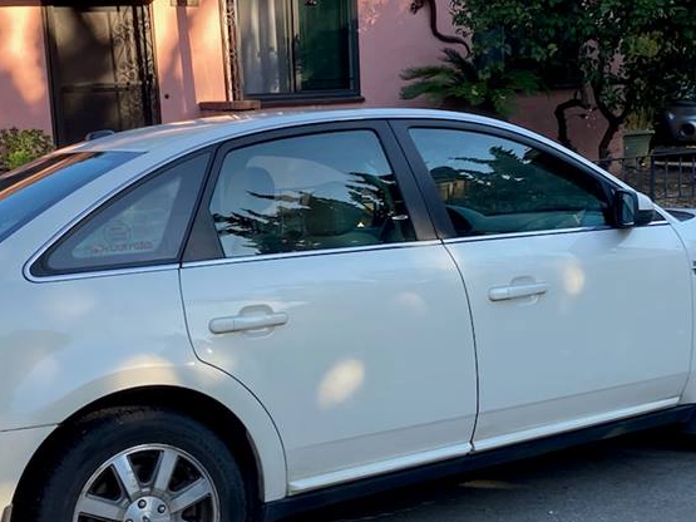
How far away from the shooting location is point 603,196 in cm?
519

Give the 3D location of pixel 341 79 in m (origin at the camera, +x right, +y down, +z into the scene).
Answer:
(-0.07, -2.01, 13.51)

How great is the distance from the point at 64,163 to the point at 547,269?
6.43 ft

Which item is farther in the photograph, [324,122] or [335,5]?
[335,5]

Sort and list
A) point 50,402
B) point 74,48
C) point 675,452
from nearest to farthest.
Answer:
point 50,402
point 675,452
point 74,48

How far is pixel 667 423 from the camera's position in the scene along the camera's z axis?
17.3ft

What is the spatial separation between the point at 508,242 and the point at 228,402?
4.60ft

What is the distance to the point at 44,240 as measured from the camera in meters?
4.01

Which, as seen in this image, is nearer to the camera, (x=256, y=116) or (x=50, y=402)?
(x=50, y=402)

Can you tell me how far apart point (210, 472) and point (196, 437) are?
0.13 metres

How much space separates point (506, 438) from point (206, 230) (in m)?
1.49

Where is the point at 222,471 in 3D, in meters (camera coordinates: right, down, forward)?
(-0.43, 0.72, 4.11)

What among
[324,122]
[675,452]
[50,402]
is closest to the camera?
[50,402]

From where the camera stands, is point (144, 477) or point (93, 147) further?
point (93, 147)

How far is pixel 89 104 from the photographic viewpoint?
39.6ft

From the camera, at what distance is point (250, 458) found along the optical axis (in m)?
4.25

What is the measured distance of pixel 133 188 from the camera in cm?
421

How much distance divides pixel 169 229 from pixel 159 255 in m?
0.11

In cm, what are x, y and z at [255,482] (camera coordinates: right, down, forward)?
(-33, 79, 426)

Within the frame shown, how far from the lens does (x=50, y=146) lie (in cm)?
1147

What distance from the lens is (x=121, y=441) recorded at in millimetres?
3899

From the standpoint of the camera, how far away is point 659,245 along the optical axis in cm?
522

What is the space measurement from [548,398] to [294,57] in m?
8.90
